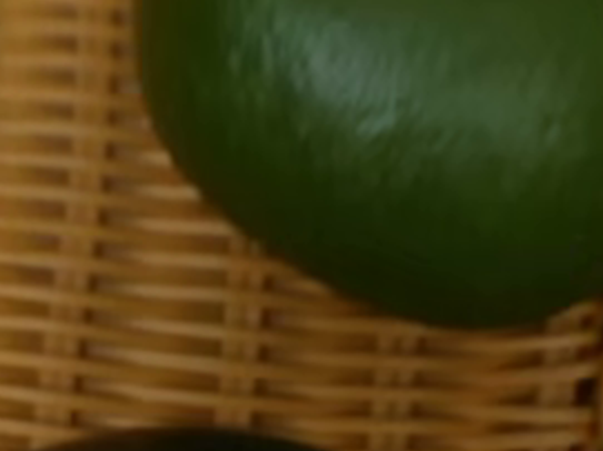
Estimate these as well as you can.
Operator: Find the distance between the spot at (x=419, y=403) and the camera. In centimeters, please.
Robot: approximately 22.8 centimeters
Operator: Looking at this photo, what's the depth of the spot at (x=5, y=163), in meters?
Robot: approximately 0.222 meters
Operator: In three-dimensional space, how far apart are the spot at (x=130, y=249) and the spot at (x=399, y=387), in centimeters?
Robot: approximately 5.1 centimeters
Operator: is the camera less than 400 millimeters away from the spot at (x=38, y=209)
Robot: yes
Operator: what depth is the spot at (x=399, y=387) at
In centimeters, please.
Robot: approximately 22.8 centimeters
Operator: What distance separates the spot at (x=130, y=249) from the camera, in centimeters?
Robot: approximately 22.4 centimeters
